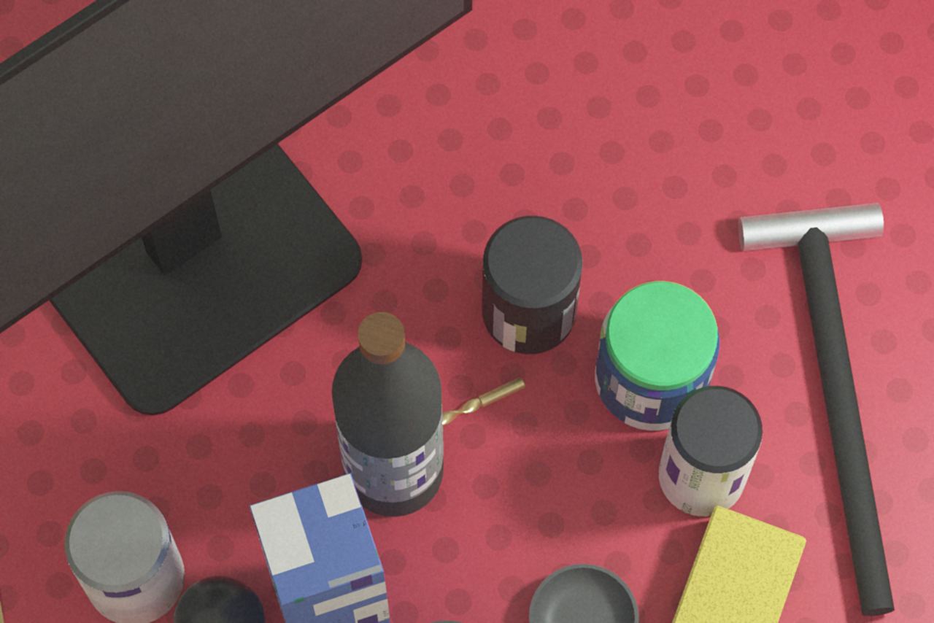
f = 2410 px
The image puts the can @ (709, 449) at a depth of 5.6 ft.
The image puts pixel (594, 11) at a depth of 6.5 ft.
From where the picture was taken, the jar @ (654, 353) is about 5.8 ft away.
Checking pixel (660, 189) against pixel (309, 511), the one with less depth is pixel (309, 511).
